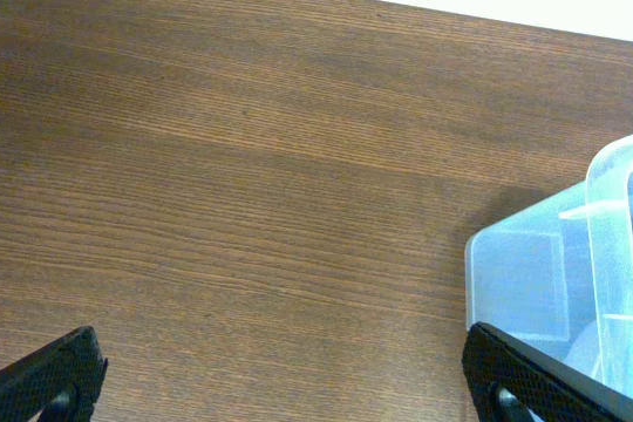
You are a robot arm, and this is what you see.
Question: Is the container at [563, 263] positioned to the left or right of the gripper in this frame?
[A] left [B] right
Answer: [B] right

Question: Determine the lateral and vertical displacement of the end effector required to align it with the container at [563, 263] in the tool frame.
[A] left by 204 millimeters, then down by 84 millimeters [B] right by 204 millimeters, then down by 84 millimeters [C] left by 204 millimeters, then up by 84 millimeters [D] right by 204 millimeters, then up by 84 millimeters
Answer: [B] right by 204 millimeters, then down by 84 millimeters

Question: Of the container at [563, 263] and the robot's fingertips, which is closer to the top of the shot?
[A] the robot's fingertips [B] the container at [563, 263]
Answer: [B] the container at [563, 263]

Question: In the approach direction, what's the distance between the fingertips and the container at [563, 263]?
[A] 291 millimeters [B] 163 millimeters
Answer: [B] 163 millimeters

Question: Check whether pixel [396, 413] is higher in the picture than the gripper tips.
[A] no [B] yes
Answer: [A] no

